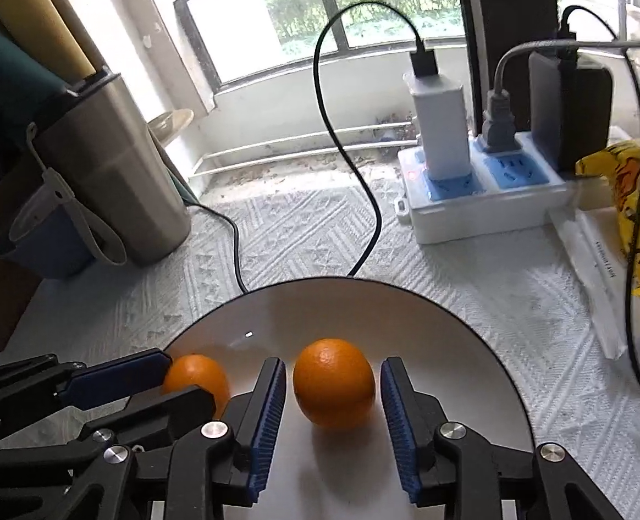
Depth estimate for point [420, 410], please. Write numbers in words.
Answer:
Eight centimetres
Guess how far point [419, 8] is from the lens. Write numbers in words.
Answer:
One hundred twenty-four centimetres
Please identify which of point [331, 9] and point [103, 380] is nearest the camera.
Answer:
Point [103, 380]
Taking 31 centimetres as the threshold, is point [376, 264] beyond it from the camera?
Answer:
No
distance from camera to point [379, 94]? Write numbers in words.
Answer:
One hundred fifty centimetres
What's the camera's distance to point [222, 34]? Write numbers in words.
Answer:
One hundred forty-eight centimetres
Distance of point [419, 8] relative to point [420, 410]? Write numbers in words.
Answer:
One hundred seventy-six centimetres
